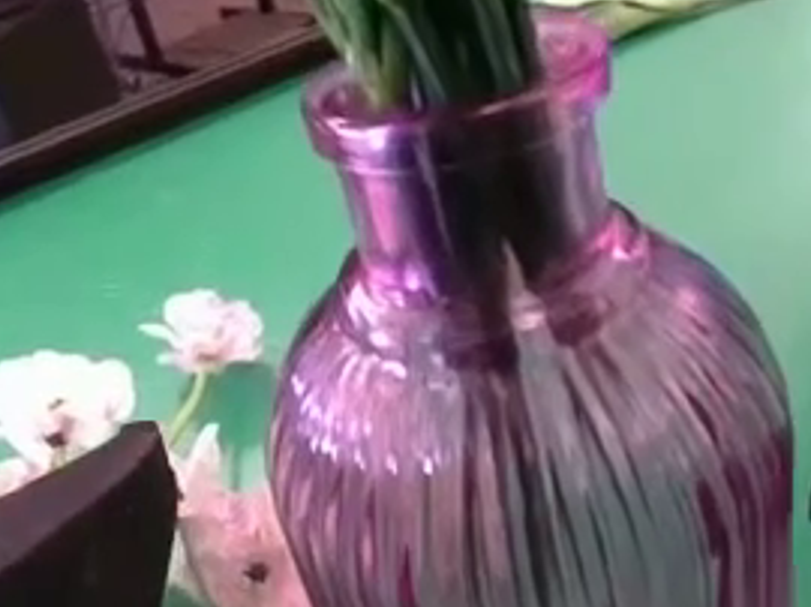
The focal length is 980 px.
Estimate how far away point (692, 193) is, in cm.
33.0
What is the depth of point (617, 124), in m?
0.392
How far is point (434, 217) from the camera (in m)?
0.090
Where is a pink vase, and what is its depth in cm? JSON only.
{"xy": [533, 410], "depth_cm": 9.2}
